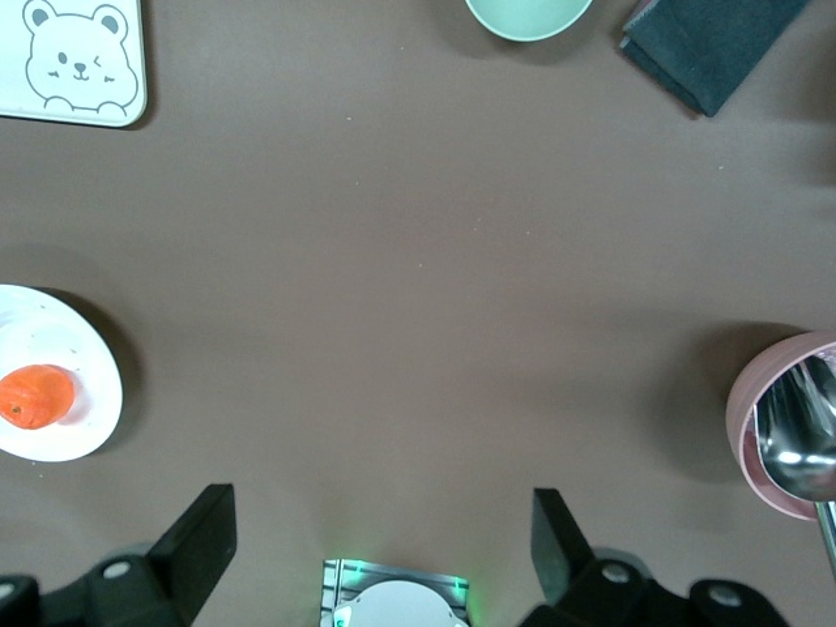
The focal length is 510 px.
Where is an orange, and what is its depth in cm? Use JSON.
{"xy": [34, 396], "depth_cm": 56.3}
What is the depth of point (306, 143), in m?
0.511
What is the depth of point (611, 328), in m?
0.545
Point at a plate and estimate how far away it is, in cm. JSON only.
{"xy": [81, 421], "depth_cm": 61.5}
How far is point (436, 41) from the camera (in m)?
0.475
